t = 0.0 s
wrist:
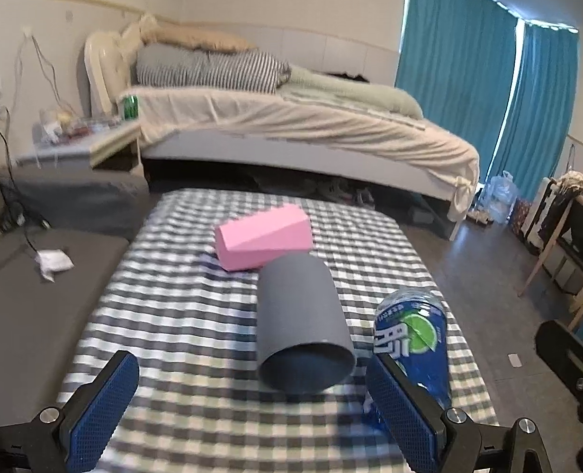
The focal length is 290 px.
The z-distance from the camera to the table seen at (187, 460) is 0.139 m.
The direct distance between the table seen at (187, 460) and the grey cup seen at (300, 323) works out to 0.122 m.
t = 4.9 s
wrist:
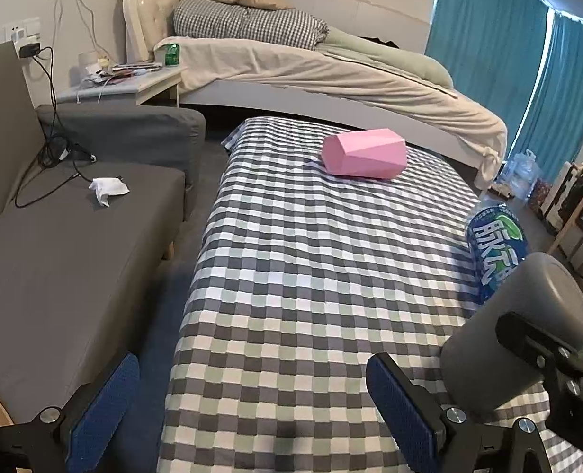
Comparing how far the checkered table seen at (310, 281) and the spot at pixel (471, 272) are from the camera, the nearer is the checkered table seen at (310, 281).
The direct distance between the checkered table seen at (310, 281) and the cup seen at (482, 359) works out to 0.131 m.
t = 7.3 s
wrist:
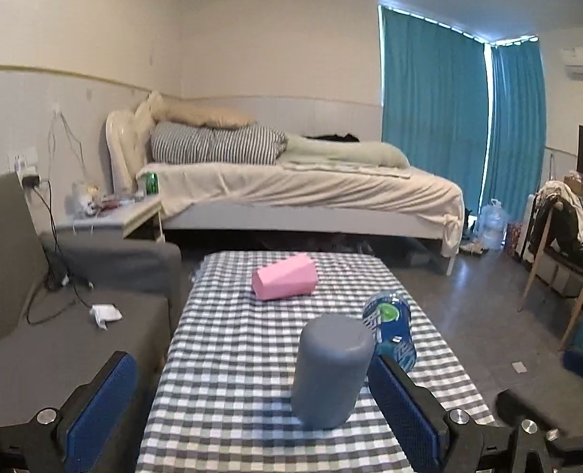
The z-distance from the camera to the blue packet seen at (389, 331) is 0.308 m.
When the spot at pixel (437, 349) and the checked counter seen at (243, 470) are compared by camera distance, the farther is the spot at pixel (437, 349).
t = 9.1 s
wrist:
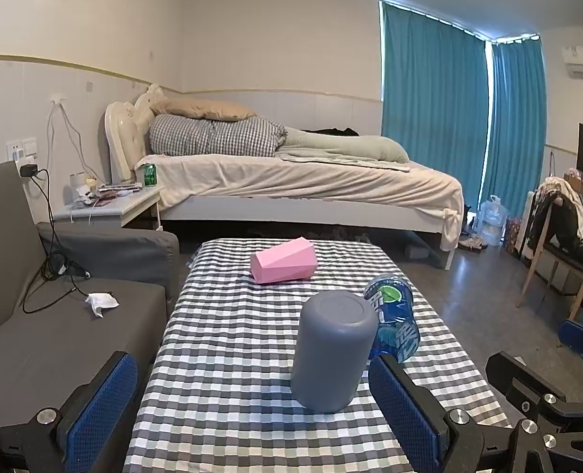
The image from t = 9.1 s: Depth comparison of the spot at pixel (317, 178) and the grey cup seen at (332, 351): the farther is the spot at pixel (317, 178).
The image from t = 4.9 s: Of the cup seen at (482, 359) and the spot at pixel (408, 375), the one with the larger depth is the spot at pixel (408, 375).
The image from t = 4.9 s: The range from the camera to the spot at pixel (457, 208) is 0.368 m.
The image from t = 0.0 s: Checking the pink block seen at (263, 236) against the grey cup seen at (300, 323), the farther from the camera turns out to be the pink block.
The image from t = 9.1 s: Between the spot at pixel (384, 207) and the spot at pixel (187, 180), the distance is 1.100 m.
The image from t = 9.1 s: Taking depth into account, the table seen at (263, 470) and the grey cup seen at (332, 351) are 0.114 m apart.
